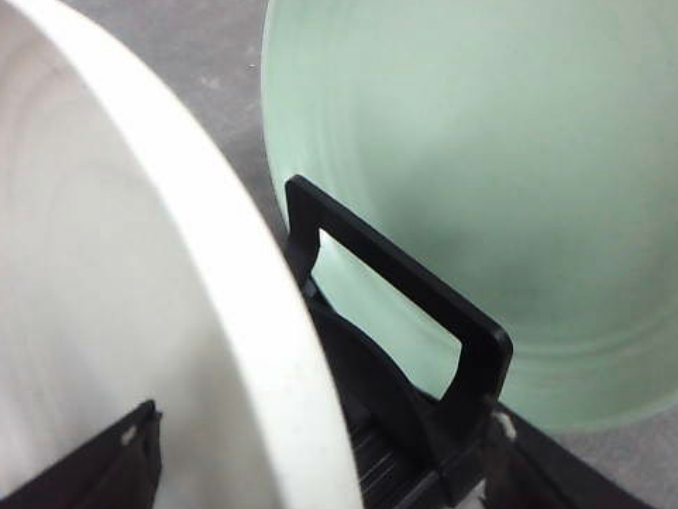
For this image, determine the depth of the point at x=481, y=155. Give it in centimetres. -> 24.2 centimetres
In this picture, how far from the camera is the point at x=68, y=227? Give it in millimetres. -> 185 millimetres
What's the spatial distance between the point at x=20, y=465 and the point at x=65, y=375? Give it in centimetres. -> 4.5 centimetres
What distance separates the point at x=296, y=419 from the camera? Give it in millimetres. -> 85 millimetres
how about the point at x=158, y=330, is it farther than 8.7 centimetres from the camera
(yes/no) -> yes
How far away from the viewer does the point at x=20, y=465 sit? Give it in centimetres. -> 22.6 centimetres
